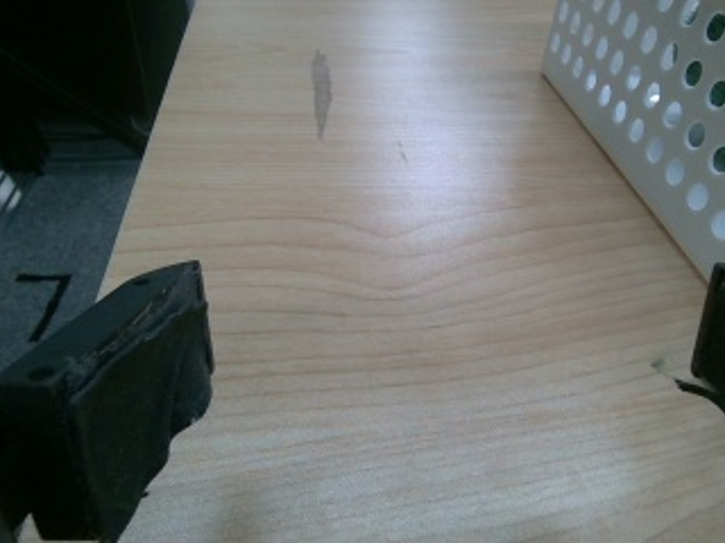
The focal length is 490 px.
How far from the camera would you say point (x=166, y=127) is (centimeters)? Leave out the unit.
22.2
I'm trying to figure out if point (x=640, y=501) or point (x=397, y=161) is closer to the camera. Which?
point (x=640, y=501)
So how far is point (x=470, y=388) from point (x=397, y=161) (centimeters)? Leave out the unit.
11.0
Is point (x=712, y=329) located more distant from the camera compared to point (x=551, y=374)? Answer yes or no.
no
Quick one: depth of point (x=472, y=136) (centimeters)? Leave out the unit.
22.9
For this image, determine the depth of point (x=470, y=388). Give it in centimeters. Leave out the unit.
13.7
